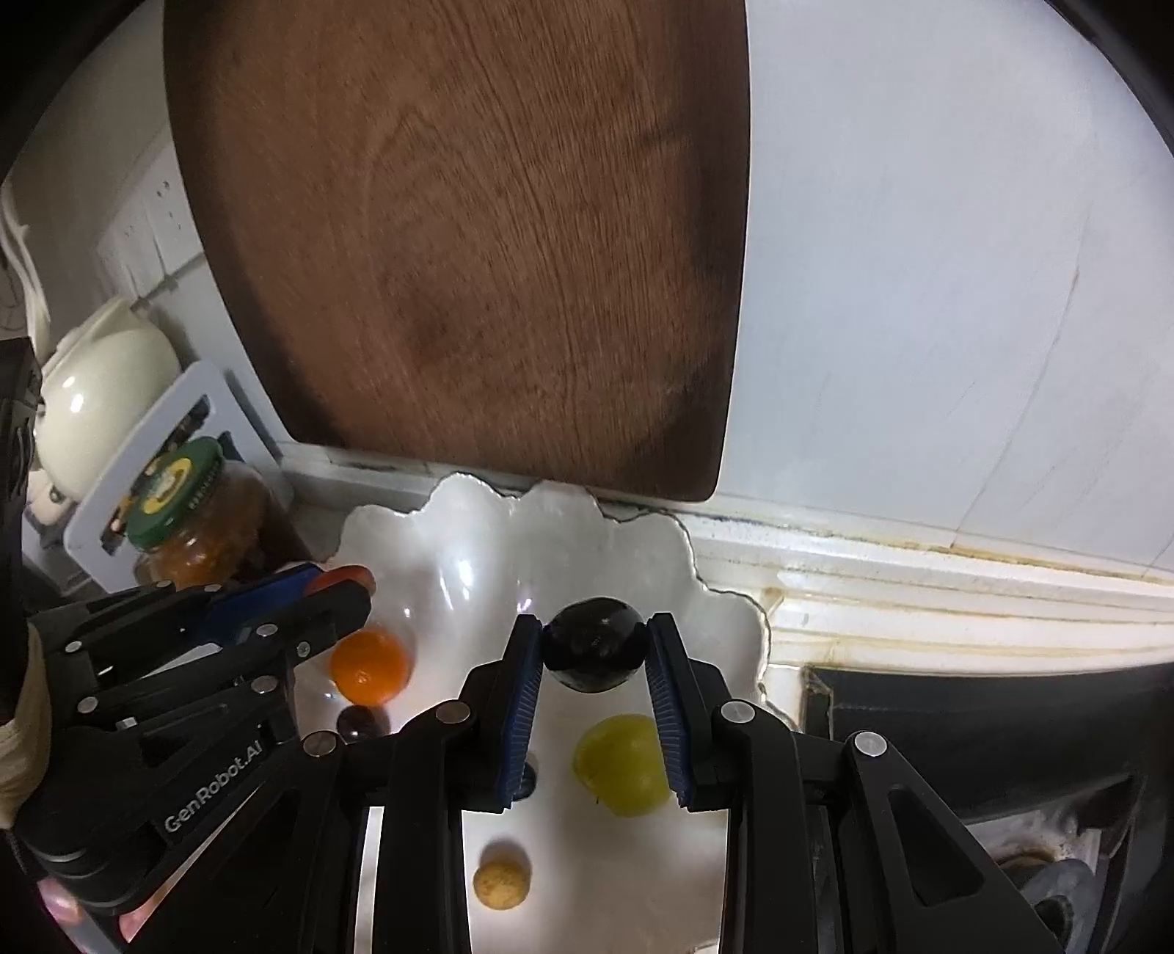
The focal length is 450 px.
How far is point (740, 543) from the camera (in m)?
0.244
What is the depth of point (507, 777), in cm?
6.7
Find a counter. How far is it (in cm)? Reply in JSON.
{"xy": [954, 610], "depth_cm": 22.5}
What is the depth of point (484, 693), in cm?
8.7
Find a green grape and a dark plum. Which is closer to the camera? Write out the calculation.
Green grape: pixel (622, 764), depth ≈ 16.3 cm
Dark plum: pixel (595, 644), depth ≈ 10.8 cm
Compare the depths: 10.8 < 16.3
Closer to the camera: dark plum
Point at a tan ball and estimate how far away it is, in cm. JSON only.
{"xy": [501, 885], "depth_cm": 14.4}
